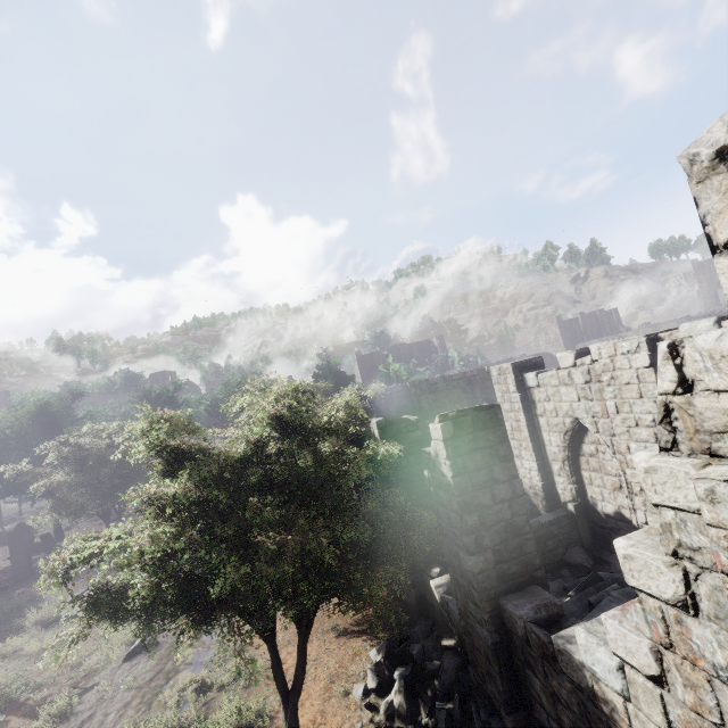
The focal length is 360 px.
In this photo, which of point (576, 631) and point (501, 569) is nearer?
point (576, 631)

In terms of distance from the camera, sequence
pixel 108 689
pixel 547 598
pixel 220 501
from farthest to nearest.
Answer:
1. pixel 108 689
2. pixel 220 501
3. pixel 547 598

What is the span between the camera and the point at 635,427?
8.31 m

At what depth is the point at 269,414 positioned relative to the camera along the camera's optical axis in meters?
7.70

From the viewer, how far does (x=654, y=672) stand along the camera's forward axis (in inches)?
139

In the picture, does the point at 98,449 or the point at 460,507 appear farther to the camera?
the point at 98,449

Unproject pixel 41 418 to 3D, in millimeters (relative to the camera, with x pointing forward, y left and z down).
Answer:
(31891, 28253, 4734)

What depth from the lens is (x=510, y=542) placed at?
6.51 m

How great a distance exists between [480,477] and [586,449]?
6.01m

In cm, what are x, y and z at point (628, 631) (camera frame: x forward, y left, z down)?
(375, -272, 276)

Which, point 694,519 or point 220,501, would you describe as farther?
point 220,501

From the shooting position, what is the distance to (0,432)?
3008cm

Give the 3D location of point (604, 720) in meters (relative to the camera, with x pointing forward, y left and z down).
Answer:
(4.38, -2.89, 4.29)

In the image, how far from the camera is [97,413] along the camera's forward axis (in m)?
34.5

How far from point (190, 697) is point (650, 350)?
47.1 ft

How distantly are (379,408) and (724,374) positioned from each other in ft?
63.4

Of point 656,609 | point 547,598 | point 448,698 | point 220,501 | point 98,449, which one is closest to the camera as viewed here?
point 656,609

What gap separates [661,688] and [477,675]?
15.2 feet

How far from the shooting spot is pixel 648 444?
8.08 meters

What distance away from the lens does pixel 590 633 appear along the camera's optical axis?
4387 mm

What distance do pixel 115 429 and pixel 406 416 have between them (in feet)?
77.5

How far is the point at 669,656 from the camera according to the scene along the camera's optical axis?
3383mm

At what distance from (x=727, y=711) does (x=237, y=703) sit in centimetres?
947
